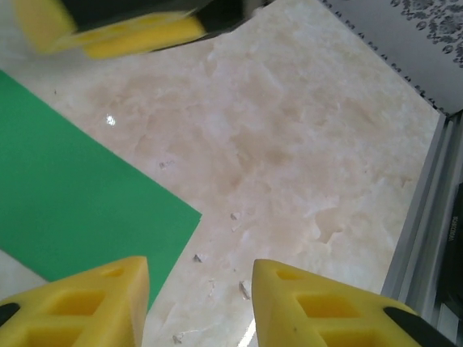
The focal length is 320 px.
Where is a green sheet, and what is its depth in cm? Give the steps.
Pixel: (31, 183)
Edges: (11, 255), (93, 141)
Apparent span = sqrt((93 - 11)^2 + (255 - 141)^2) = 140 px
Actual span: about 9.6 cm
Distance from the camera = focal length * actual span / apparent span = 320 * 9.6 / 140 = 21.9 cm
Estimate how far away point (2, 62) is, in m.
0.248
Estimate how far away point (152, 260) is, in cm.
22.2
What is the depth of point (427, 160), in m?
0.429
